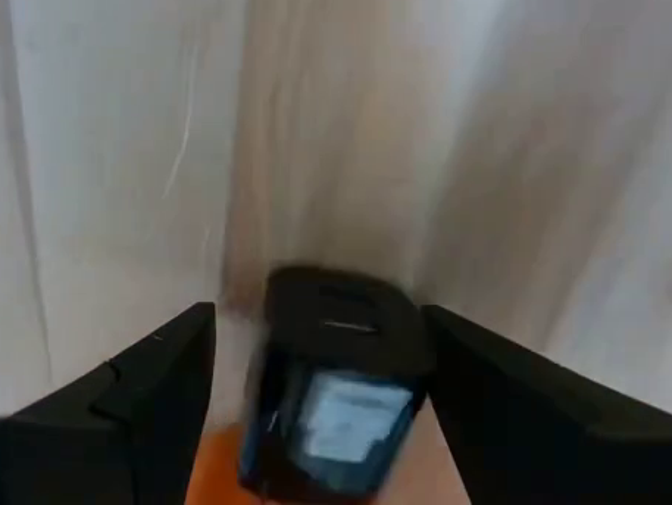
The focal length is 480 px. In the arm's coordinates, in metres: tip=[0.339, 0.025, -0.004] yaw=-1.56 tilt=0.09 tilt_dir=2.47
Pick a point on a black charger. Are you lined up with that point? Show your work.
Black charger: at (333, 380)
Where the gripper would land: (318, 323)
Error right in the picture ≈ 0.002 m
Error up in the picture ≈ 0.004 m
Picture right, in the arm's axes = (cos(yaw), sin(yaw)) = (cos(-1.56), sin(-1.56)) = (0.011, -1.000)
Picture up, in the arm's axes = (-sin(yaw), cos(yaw)) = (1.000, 0.011)
Move = error right * picture right + error up * picture up = 0.002 * (0.011, -1.000) + 0.004 * (1.000, 0.011) = (0.004, -0.002) m
Target = tip + move = (0.339, 0.025) + (0.004, -0.002) = (0.343, 0.023) m
Distance to move = sqrt(0.004^2 + (-0.002)^2) = 0.004 m
Lined up (within 0.02 m)? 0.004 < 0.02, so yes
